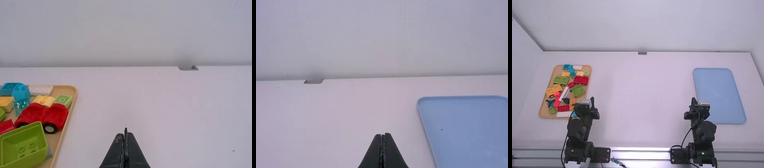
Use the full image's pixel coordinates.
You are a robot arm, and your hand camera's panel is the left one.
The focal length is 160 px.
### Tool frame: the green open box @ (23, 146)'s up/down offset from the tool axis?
14.1 centimetres down

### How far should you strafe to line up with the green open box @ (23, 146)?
16.3 centimetres left

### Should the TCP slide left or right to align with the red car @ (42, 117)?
Left

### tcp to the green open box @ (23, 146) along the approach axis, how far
12.5 centimetres

